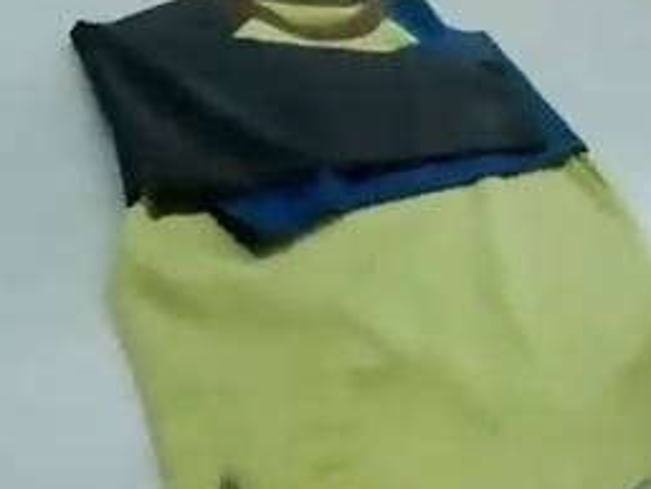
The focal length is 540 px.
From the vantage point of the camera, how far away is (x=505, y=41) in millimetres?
464

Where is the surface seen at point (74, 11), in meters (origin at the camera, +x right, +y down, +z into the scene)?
(-0.165, -0.160, 0.310)

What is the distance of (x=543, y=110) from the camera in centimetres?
39.3

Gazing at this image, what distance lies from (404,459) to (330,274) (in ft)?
0.298

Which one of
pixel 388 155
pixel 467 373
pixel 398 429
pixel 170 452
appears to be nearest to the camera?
pixel 170 452

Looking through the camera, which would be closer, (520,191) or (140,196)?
(140,196)

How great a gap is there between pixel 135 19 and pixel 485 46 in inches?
11.13

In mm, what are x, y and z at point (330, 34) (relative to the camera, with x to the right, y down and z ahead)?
(6, -149, 363)

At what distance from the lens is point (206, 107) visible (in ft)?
0.895

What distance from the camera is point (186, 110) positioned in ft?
0.877

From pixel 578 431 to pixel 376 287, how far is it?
131 millimetres

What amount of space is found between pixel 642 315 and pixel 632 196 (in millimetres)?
122

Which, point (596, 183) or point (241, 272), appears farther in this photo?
point (596, 183)

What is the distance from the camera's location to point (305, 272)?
247 millimetres

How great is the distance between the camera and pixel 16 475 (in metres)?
0.158

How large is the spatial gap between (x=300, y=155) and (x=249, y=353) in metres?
0.110

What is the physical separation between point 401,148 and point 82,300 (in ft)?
0.641

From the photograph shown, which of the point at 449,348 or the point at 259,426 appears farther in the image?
the point at 449,348

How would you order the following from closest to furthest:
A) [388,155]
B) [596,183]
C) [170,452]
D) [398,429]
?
[170,452]
[398,429]
[388,155]
[596,183]

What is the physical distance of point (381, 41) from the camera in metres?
0.377

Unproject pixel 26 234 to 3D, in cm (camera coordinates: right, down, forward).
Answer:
(-13.2, -0.6, 21.3)

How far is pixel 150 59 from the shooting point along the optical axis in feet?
0.917

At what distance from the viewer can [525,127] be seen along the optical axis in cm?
37.0
